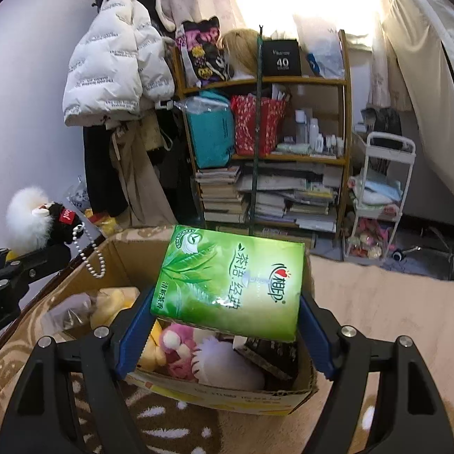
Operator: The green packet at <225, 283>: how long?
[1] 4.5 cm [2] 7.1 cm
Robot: 2
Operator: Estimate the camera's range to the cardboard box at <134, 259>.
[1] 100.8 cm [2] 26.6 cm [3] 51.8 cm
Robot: 2
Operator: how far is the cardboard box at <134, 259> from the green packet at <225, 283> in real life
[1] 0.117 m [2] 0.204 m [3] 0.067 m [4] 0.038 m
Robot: 2
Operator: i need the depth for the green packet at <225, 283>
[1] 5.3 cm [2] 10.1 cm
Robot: 2
